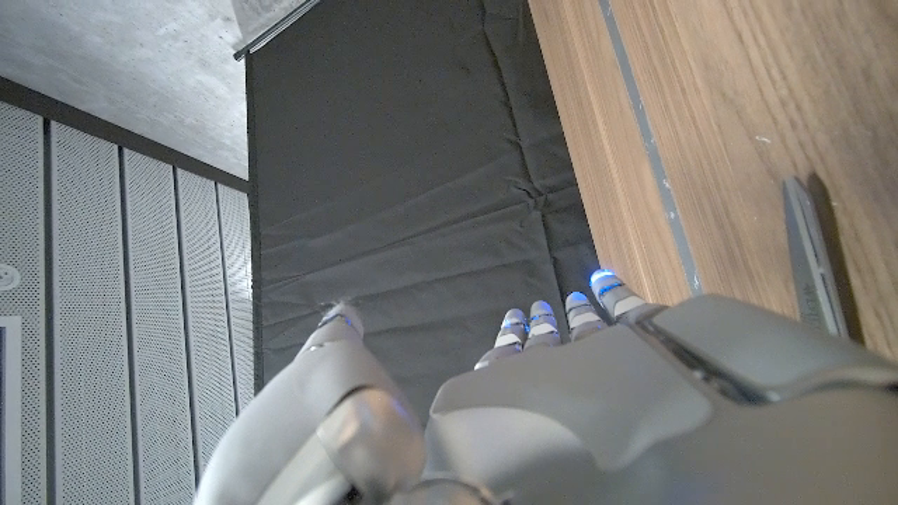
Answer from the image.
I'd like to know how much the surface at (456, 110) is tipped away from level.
81 deg
